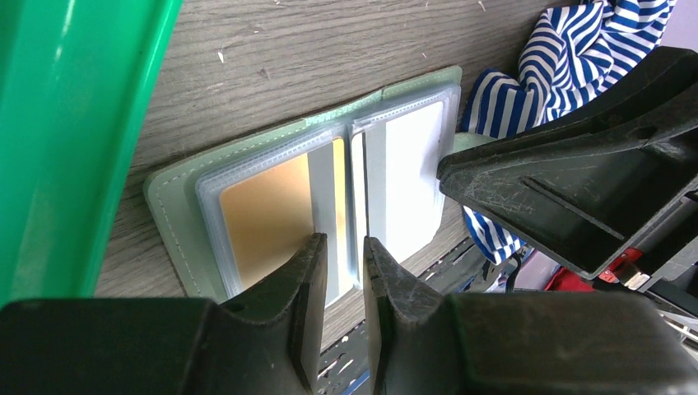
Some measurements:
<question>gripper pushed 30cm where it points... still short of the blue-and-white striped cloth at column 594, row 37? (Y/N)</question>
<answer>N</answer>
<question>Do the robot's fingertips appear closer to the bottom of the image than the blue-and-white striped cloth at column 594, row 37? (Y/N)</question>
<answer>Y</answer>
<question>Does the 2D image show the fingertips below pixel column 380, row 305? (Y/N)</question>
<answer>N</answer>
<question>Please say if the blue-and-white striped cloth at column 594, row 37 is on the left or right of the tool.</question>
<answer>right</answer>
